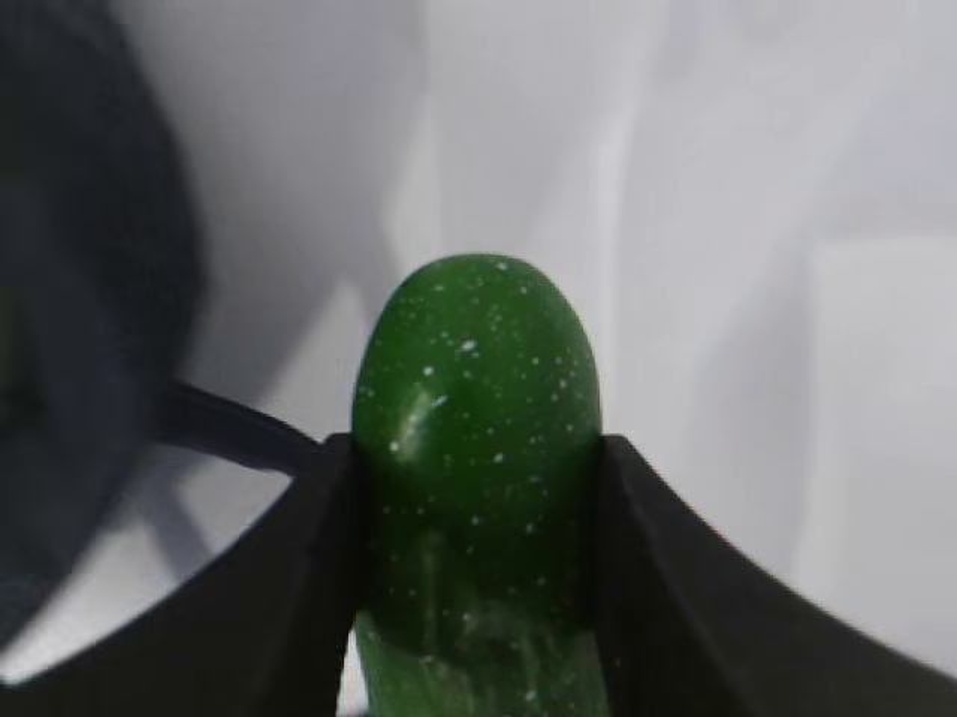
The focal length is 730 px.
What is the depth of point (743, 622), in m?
0.07
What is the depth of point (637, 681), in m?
0.09
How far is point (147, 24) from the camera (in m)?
0.26
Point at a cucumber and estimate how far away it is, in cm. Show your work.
Position in the image: (476, 410)
Edges: (374, 488), (590, 483)
Span in pixels = √((590 - 374)² + (488 - 483)²) = 216 px
Physical span ≈ 3.2 cm
Distance from the camera = focal length × physical span / span in pixels = 730 × 3.2 / 216 = 10.8 cm
